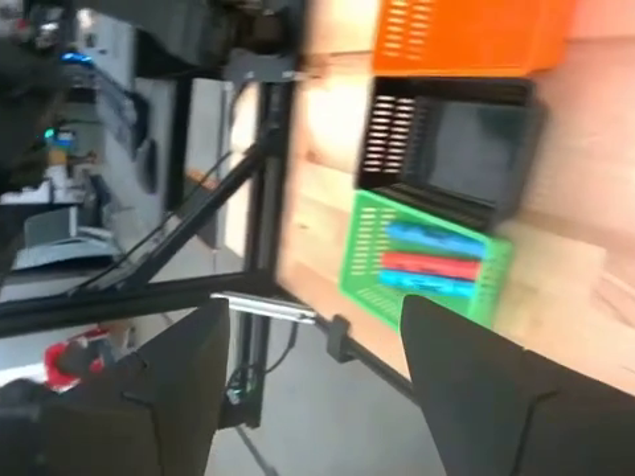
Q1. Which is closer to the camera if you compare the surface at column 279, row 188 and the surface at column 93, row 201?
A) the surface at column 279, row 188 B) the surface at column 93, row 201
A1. A) the surface at column 279, row 188

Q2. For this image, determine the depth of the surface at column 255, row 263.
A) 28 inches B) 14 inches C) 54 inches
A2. A) 28 inches

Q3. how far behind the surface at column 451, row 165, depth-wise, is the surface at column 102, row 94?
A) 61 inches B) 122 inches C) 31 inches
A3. C) 31 inches

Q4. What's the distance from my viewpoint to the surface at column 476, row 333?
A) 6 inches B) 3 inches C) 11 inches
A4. B) 3 inches

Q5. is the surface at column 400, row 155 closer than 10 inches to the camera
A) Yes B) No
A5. B) No

